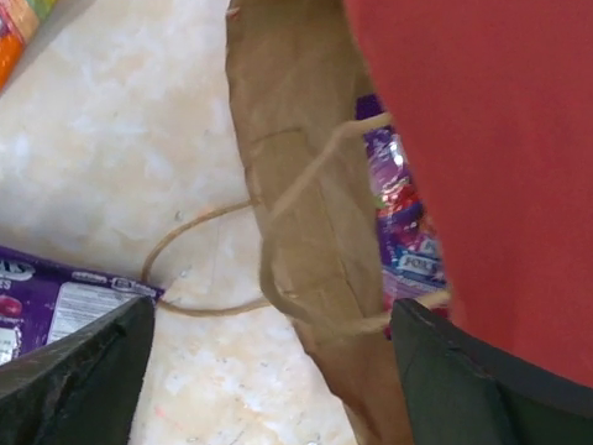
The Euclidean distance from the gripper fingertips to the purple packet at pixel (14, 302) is 212 millimetres.
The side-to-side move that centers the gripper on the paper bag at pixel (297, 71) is 13 millimetres to the right.
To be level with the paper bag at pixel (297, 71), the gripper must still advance 218 millimetres.
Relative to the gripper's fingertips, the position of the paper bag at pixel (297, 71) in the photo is higher.
